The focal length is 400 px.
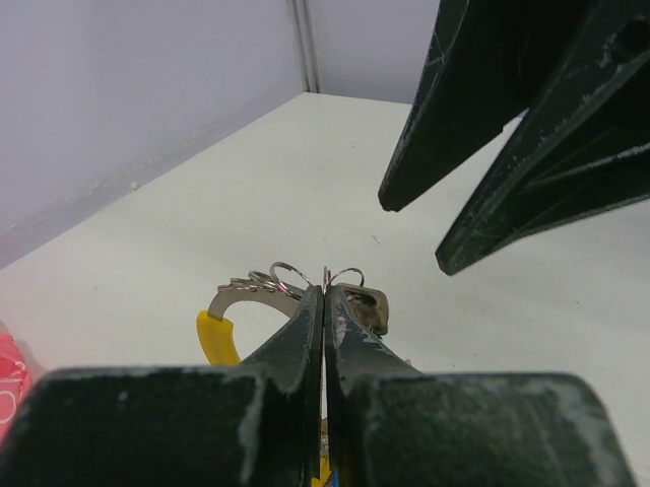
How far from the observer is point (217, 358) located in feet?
0.547

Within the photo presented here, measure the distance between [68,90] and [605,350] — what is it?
2.158 feet

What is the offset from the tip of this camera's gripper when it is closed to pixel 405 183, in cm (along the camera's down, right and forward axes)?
(-4.3, 3.2, 0.7)

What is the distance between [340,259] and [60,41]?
1.460ft

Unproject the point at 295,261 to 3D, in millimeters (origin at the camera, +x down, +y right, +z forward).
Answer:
(20, -39, 430)

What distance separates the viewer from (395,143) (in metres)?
0.610

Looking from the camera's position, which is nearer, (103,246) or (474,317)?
(474,317)

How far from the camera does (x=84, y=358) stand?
36.2cm

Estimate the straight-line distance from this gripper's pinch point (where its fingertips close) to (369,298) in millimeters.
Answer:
21

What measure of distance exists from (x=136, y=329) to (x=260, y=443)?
15.71 inches

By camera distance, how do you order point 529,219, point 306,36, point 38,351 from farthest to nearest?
point 306,36 → point 38,351 → point 529,219

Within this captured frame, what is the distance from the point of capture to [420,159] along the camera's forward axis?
0.499ft

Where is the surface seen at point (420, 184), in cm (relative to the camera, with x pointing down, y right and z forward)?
(-2.4, 3.6, 16.1)

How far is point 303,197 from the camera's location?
52.6 centimetres

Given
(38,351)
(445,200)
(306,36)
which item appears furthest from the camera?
(306,36)

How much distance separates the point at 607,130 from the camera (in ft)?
0.345

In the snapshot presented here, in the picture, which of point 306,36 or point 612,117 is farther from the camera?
point 306,36

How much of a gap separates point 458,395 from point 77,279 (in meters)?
0.520

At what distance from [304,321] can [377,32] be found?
764mm

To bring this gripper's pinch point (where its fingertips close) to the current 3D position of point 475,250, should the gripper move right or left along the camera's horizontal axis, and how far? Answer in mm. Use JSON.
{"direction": "right", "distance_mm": 50}

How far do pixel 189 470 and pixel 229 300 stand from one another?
0.127 metres

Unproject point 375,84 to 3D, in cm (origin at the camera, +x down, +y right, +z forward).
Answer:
(-32.2, 9.0, 80.6)

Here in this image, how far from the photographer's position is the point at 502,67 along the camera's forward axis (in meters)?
0.142

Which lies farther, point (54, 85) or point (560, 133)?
point (54, 85)

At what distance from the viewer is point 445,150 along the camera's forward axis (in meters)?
0.155

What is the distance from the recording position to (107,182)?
1.943 ft

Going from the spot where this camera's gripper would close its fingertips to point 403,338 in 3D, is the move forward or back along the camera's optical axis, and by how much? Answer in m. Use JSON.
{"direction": "forward", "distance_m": 0.187}
